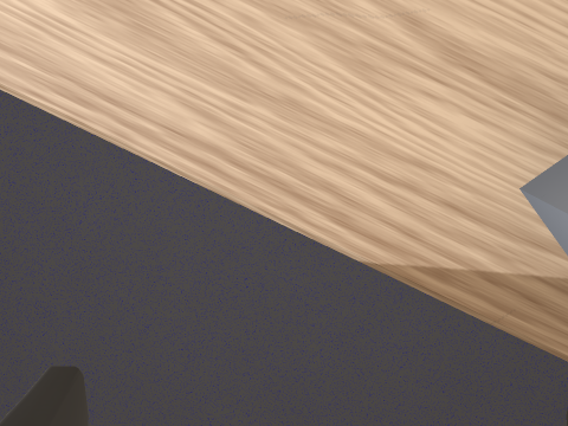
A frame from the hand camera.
### how much distance between gripper fingers and the spot at pixel column 96, row 19
Roughly is fine.
The gap is 11 cm.

### Before approaching the spot at pixel column 510, row 36, how far must I move horizontally and vertically to be lined up? Roughly is fine.
Jog 5 cm to the right and 6 cm up.

### How far forward must the end effector still travel before its fingertips come level with the spot at pixel column 510, row 36? Roughly is fine.
Still 7 cm.

